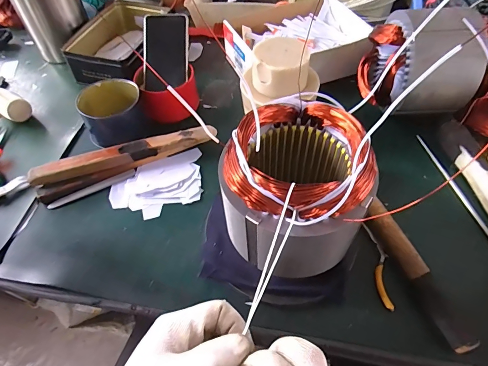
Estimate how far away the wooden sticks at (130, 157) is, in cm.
51.6
